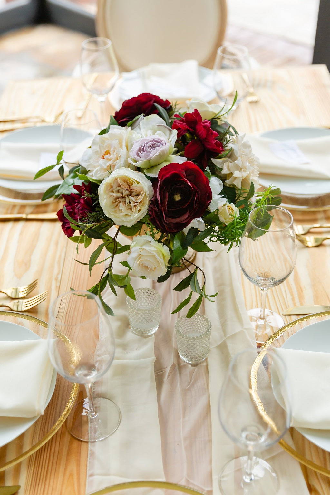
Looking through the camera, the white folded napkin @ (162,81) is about 5.6 ft away.
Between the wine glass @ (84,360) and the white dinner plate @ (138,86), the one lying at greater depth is the white dinner plate.
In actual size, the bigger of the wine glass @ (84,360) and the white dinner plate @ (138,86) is the white dinner plate.
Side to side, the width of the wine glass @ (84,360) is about 0.3 ft.
